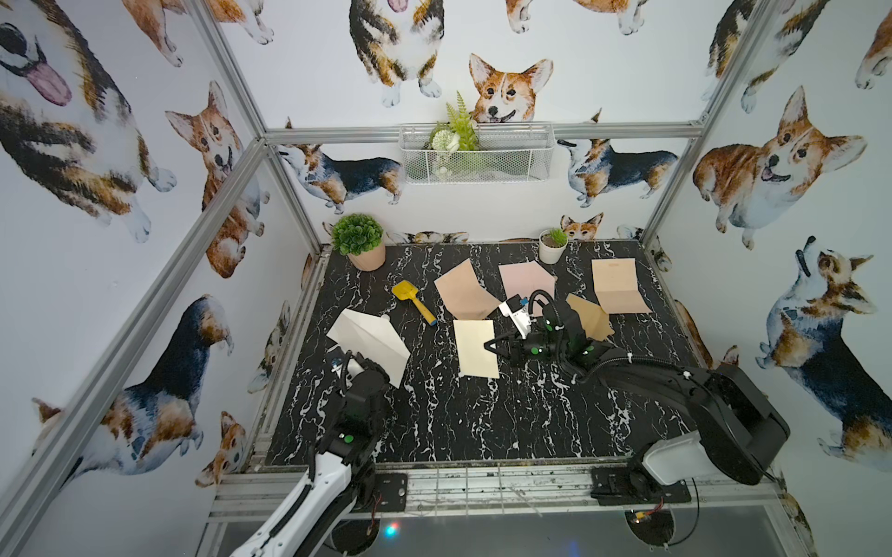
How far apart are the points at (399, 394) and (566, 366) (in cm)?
44.8
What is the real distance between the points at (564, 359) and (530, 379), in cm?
26.9
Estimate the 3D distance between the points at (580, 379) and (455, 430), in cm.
35.4
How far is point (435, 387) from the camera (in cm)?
91.1
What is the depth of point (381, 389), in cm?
63.6
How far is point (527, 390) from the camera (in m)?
0.902
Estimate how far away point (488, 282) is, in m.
1.135
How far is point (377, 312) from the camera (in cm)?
106.0
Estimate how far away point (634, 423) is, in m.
0.851
